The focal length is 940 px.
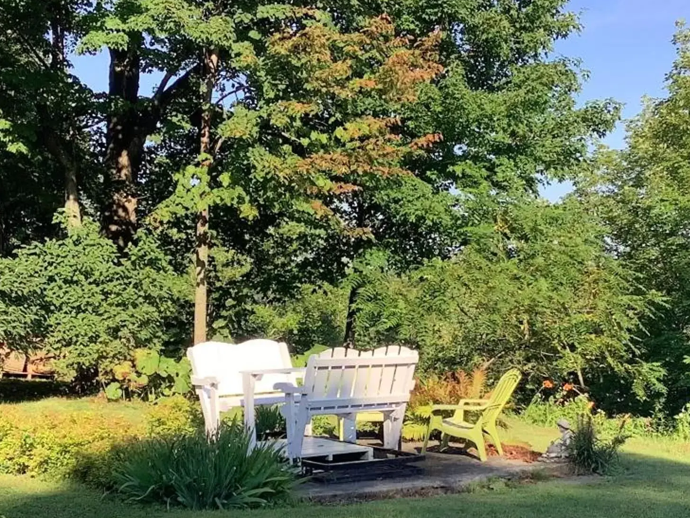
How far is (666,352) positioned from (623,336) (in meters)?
4.58

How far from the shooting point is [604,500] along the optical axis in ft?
23.1

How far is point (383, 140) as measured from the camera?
13.4 metres

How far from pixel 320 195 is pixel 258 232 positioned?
2288mm

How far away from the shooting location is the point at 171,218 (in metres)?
13.5

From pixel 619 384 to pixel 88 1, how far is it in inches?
435

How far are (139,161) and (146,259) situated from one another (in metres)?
2.57

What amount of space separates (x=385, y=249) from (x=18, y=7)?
6.68 m

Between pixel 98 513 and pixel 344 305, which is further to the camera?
pixel 344 305

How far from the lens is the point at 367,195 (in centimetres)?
1570

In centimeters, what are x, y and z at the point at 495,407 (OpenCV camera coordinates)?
(143, 141, 883)

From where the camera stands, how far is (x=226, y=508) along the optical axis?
643cm

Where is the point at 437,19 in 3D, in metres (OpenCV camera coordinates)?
(1.61, -4.07, 16.65)

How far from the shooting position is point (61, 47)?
14317 millimetres

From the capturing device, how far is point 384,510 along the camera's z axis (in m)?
6.49

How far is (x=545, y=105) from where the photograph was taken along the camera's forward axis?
17209 mm

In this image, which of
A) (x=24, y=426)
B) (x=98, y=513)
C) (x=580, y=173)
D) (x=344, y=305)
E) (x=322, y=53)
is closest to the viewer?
(x=98, y=513)

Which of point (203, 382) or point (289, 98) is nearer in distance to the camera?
point (203, 382)

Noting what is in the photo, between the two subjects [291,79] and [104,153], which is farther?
[104,153]

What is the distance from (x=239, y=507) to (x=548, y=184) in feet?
40.8

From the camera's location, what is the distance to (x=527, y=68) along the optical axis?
17.1 m

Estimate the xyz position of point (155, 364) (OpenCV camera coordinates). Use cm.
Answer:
(-252, 141, 1256)

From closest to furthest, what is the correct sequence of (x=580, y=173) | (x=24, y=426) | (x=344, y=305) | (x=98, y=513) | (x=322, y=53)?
(x=98, y=513) < (x=24, y=426) < (x=322, y=53) < (x=344, y=305) < (x=580, y=173)
